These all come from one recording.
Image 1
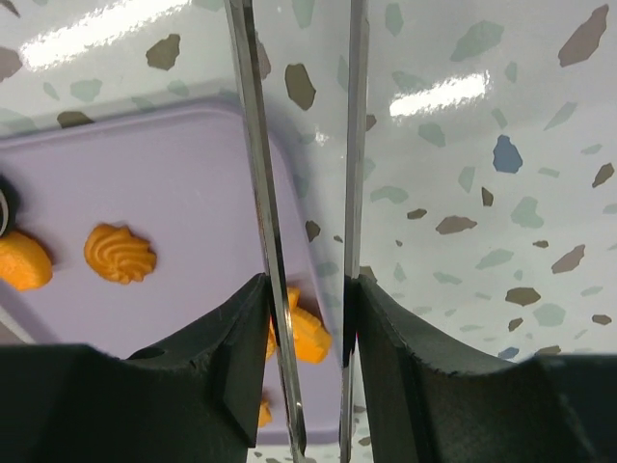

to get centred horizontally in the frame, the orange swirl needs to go right.
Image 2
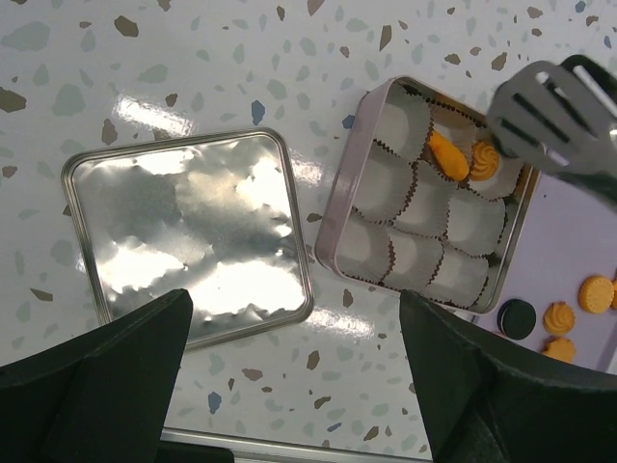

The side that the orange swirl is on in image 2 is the right.
